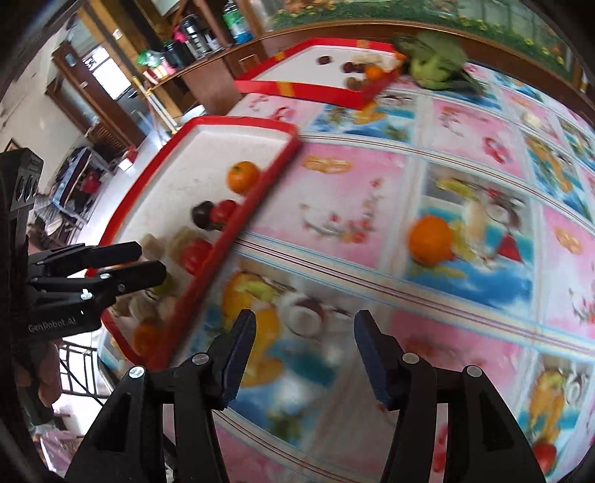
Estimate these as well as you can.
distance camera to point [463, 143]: 0.19 meters.
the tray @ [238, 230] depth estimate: 0.20 meters.
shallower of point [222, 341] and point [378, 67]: Point [222, 341].
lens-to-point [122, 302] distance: 0.18 meters.
